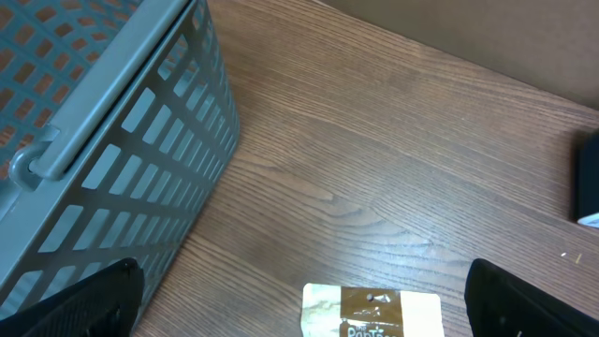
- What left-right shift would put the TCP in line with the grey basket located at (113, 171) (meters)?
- 0.101 m to the left.
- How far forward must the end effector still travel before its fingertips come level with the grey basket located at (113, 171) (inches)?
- Roughly 3.0 in.
